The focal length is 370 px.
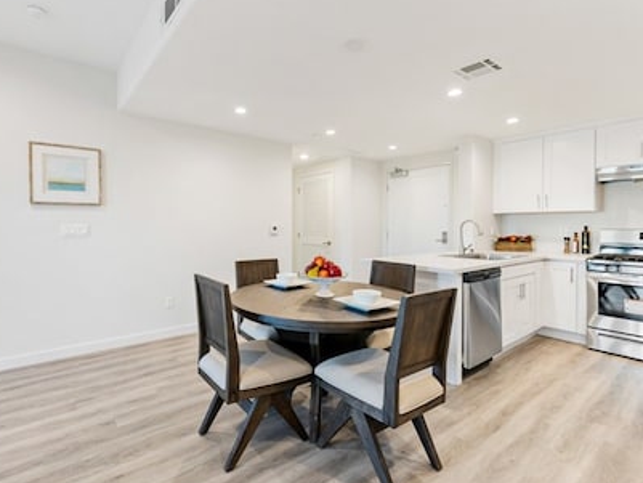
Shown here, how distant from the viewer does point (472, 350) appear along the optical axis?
3040 mm

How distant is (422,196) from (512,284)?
96.6 inches

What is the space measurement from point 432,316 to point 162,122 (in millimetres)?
3329

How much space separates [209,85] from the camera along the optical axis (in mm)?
2804

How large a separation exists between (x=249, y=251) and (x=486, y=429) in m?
3.00

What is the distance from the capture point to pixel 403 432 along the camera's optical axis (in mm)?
2248

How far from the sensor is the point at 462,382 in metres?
3.02

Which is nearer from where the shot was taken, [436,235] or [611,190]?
[611,190]

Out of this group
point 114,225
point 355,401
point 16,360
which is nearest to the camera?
point 355,401

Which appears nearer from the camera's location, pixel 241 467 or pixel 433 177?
pixel 241 467

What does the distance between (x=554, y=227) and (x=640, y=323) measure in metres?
1.39

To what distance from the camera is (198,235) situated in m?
4.00

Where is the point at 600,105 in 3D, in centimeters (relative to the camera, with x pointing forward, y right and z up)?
(352, 245, 123)

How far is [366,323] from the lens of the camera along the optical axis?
5.85ft

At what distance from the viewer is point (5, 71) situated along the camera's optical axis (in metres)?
2.71

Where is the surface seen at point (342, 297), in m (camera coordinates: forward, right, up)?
(2.24, 0.10, -0.33)

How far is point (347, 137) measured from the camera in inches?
178

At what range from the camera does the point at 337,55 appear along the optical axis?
7.75 ft

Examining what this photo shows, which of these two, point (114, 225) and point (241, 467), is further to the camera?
point (114, 225)

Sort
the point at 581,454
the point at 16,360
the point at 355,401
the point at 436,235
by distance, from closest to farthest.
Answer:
the point at 355,401 → the point at 581,454 → the point at 16,360 → the point at 436,235

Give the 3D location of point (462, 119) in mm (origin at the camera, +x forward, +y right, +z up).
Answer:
(3871, 1396, 1252)

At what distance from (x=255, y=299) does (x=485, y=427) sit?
156 cm

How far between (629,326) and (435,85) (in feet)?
9.19
